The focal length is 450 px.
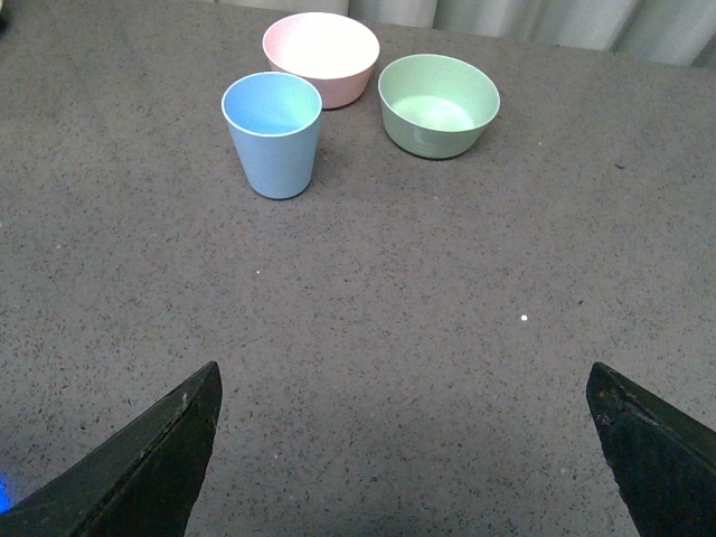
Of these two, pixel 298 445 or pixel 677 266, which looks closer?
pixel 298 445

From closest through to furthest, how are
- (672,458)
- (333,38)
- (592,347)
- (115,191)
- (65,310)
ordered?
(672,458) < (65,310) < (592,347) < (115,191) < (333,38)

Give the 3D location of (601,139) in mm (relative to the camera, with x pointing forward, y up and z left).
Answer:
(485, 147, -266)

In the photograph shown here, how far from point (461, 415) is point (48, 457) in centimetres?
26.1

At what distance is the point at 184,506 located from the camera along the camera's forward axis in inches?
3.26

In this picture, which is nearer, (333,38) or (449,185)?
(449,185)

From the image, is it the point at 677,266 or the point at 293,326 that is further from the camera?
the point at 677,266

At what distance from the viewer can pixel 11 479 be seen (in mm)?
259

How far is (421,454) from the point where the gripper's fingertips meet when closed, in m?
0.212

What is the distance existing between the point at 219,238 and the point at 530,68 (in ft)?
1.445

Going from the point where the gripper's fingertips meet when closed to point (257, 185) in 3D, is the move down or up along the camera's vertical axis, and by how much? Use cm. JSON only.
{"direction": "up", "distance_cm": 9.8}

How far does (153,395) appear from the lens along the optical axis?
292mm

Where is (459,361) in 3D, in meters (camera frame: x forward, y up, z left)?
(0.325, -0.065, -0.073)

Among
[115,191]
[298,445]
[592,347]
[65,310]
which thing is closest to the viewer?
[298,445]

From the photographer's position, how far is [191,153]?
0.417 m

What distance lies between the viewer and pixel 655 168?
18.36 inches

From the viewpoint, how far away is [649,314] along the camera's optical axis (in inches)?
14.27

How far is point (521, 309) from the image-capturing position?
355 mm

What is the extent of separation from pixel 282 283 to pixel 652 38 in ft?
2.019

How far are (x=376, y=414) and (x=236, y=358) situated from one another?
0.104 meters

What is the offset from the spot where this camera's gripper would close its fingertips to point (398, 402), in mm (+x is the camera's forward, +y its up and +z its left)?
(204, -66, -19)

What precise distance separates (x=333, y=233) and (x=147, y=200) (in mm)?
163

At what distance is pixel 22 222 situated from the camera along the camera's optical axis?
1.174ft

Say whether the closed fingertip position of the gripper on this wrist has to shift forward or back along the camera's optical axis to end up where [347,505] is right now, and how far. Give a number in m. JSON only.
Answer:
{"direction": "forward", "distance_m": 0.167}

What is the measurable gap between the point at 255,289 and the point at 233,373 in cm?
6.8

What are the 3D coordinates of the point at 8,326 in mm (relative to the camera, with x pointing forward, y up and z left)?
(309, -37, 246)

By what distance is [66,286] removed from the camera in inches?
12.97
